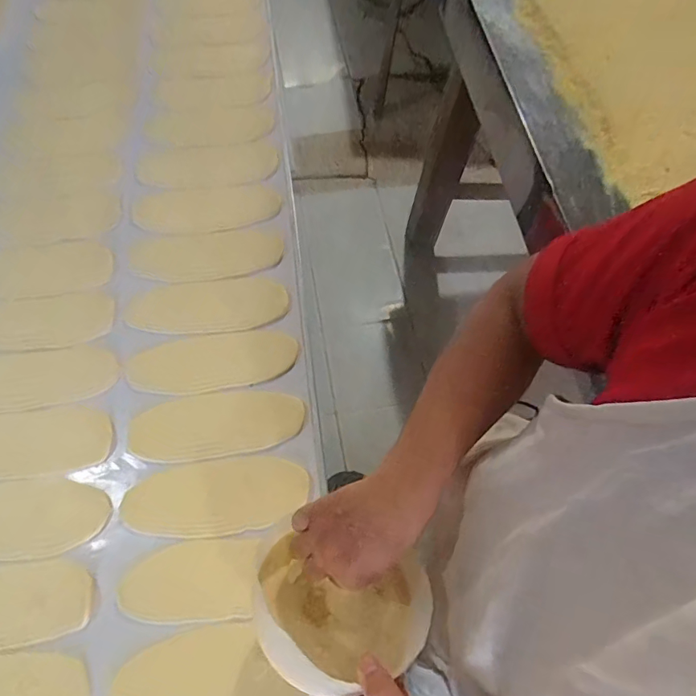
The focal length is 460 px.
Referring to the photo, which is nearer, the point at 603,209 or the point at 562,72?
the point at 603,209

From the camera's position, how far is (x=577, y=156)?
86.7 cm

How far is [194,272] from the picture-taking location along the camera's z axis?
0.721 m

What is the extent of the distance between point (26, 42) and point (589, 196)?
3.626 feet

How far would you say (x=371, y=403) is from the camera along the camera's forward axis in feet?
5.396

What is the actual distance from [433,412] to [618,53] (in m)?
0.852

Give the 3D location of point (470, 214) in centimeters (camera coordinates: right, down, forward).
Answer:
(43.4, -46.9, 167.1)

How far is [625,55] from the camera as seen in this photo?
2.856 feet

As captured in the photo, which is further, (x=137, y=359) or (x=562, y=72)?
(x=562, y=72)

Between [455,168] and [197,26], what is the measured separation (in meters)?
0.843

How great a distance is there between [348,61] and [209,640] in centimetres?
260.6

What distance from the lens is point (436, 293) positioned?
178.8 centimetres

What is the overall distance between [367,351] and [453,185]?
626mm

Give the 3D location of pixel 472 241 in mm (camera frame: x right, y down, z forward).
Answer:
(465, -392, 1752)

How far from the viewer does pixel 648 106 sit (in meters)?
0.922

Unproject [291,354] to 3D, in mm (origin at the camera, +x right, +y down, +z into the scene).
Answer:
(-80, 11, 651)

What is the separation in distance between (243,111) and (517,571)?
86.7 cm

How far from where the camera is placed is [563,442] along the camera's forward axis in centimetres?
29.6

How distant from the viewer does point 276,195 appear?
31.42 inches

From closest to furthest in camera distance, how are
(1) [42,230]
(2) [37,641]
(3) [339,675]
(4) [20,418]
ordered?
1. (3) [339,675]
2. (2) [37,641]
3. (4) [20,418]
4. (1) [42,230]

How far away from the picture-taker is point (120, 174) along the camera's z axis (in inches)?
31.21

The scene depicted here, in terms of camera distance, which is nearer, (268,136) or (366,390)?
(268,136)

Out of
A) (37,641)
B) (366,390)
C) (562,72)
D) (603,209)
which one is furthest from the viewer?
(366,390)
